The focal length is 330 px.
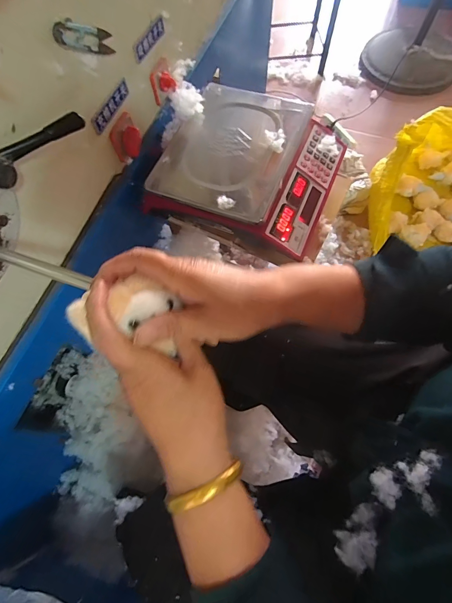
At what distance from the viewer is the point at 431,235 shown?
1.127 m

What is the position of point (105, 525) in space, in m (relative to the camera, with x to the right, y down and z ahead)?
(-0.256, 0.474, 0.706)

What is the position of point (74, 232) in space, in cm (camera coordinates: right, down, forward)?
(-23.6, -10.8, 52.1)

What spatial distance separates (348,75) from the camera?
4.827 ft

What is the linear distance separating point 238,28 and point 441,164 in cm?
95.2

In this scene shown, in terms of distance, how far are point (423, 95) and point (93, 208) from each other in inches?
62.07

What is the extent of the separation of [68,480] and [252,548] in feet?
1.969

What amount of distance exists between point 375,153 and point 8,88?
131.7 cm

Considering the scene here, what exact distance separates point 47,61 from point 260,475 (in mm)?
863

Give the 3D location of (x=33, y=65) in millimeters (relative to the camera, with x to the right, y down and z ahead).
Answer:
(-216, -265, 375)

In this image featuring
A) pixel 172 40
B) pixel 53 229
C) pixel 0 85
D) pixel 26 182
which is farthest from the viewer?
pixel 172 40

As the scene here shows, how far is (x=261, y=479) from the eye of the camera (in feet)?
2.623

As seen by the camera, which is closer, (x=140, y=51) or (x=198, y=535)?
(x=198, y=535)

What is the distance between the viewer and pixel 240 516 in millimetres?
233

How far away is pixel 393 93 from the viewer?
1430 millimetres

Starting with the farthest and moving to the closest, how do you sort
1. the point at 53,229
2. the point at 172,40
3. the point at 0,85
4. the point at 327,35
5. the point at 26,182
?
the point at 327,35 > the point at 172,40 > the point at 53,229 > the point at 26,182 > the point at 0,85

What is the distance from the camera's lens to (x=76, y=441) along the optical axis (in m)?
0.625

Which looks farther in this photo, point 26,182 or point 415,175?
point 415,175

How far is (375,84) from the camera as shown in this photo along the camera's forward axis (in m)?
1.439

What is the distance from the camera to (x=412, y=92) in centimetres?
144.0

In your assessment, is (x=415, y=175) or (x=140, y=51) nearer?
(x=140, y=51)

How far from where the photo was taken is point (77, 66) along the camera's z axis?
42.8 centimetres

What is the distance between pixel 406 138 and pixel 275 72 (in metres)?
0.765
